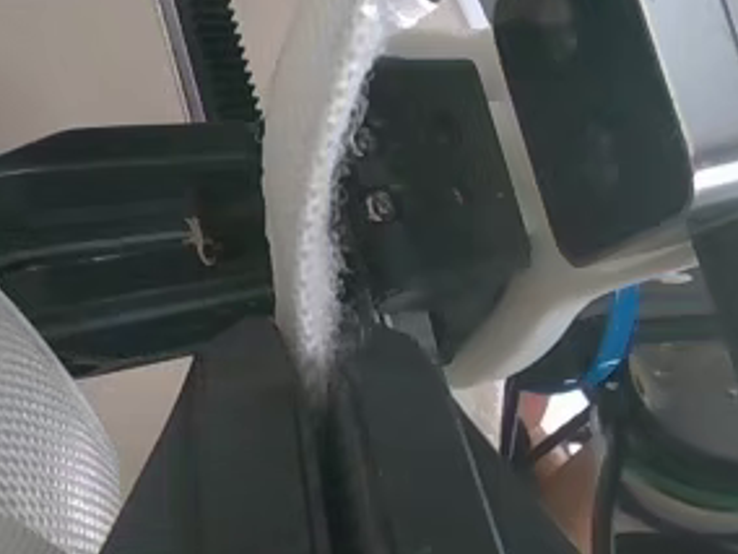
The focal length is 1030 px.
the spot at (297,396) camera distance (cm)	7
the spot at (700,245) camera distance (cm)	12
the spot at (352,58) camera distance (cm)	9
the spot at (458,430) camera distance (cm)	7
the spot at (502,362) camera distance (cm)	16
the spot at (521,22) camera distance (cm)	13
